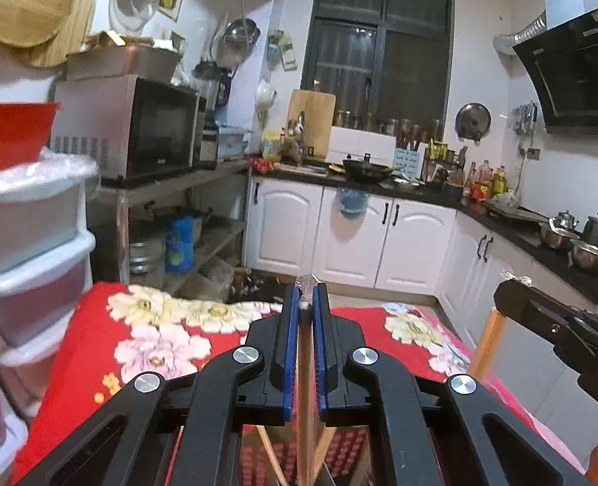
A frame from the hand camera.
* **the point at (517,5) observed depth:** 5.1 feet
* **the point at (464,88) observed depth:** 6.5 feet
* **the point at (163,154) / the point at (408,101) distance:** 6.5 feet
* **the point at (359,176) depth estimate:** 5.9 feet
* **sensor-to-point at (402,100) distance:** 7.1 feet
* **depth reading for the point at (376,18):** 6.6 feet
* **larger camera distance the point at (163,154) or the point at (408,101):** The point at (408,101)
